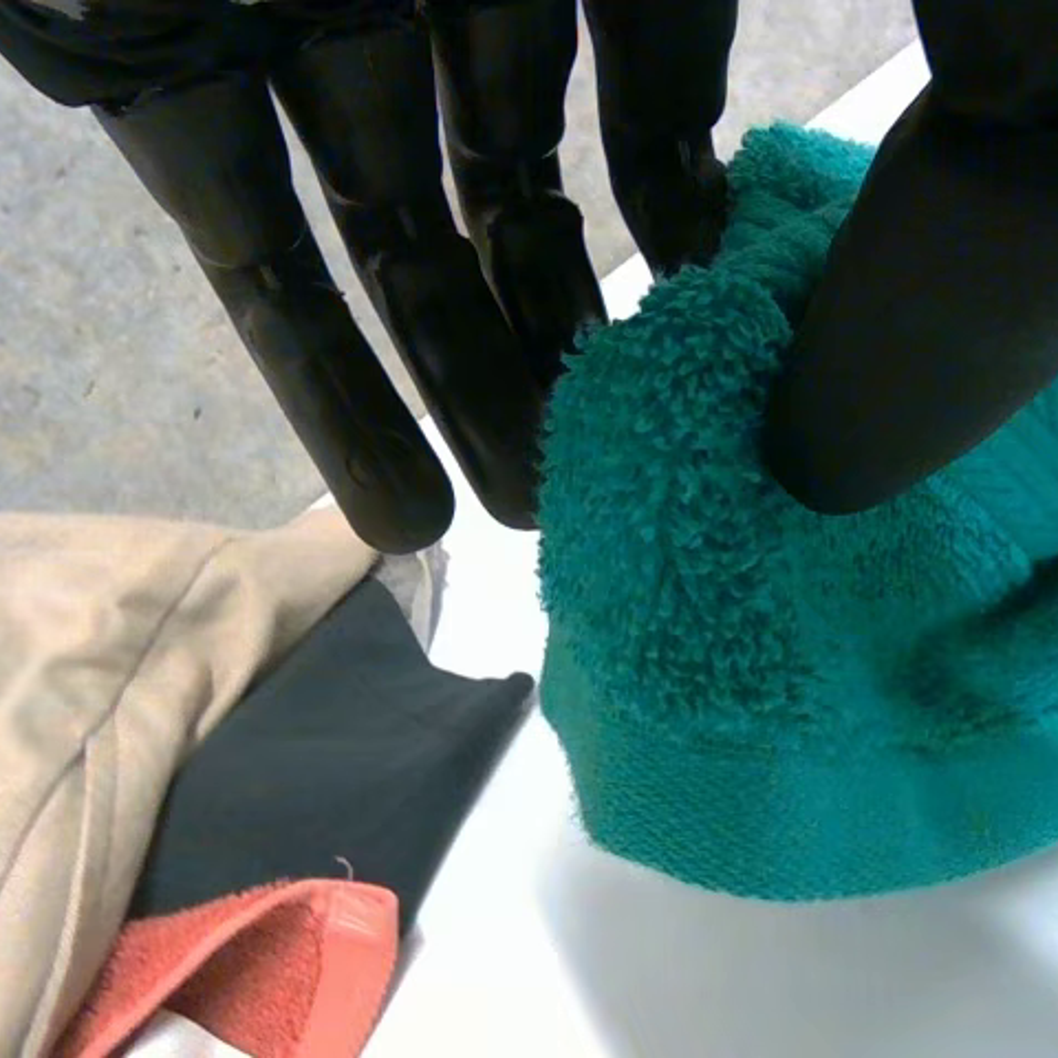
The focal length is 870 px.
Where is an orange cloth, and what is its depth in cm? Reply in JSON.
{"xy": [256, 959], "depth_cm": 20.3}
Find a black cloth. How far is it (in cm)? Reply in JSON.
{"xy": [322, 752], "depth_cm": 25.0}
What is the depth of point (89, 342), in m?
0.565
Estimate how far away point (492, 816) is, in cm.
23.7
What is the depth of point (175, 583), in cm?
27.6
